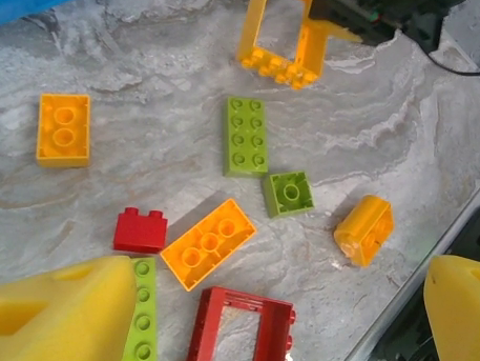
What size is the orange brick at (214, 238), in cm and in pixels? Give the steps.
Actual size ≈ 6.4 cm
Endpoints: (172, 273), (245, 215)
Apparent size = √((245 − 172)² + (273 − 215)²) = 93 px
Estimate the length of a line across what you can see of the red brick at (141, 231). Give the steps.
Actual size ≈ 3.1 cm
Endpoints: (116, 228), (166, 234)
Apparent size = √((166 − 116)² + (234 − 228)²) = 50 px
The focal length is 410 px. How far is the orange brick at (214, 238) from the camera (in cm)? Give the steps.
Depth = focal length × actual size / apparent size = 410 × 6.4 / 93 = 28.2 cm
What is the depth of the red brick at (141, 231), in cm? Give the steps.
Depth = focal length × actual size / apparent size = 410 × 3.1 / 50 = 25.4 cm
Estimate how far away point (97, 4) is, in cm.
35.2
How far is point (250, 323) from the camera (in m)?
0.29
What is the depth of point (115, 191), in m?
0.30
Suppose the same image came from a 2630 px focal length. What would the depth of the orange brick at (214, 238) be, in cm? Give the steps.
Depth = focal length × actual size / apparent size = 2630 × 6.4 / 93 = 181.0 cm
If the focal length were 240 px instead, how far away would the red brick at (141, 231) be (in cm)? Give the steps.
Depth = focal length × actual size / apparent size = 240 × 3.1 / 50 = 14.9 cm
